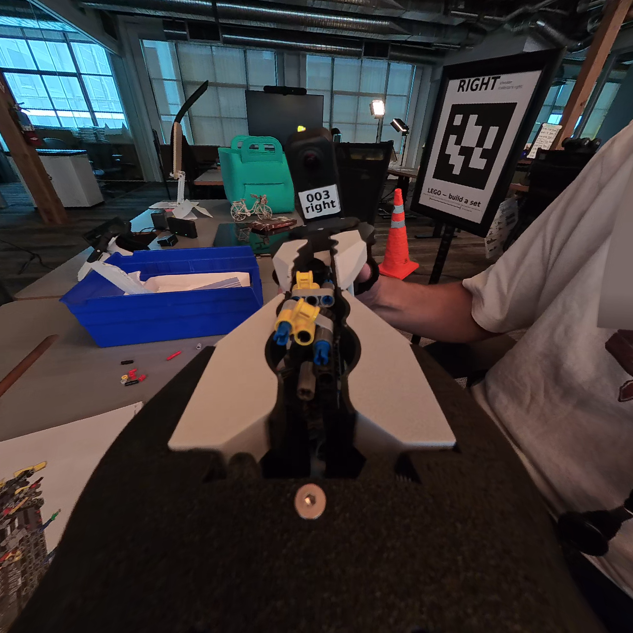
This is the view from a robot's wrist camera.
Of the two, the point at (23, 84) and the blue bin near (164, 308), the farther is the point at (23, 84).
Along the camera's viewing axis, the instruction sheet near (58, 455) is 0.301 m out.
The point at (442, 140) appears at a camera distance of 0.643 m.
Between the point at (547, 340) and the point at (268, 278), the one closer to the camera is the point at (547, 340).
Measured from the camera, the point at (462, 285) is 0.424 m away.
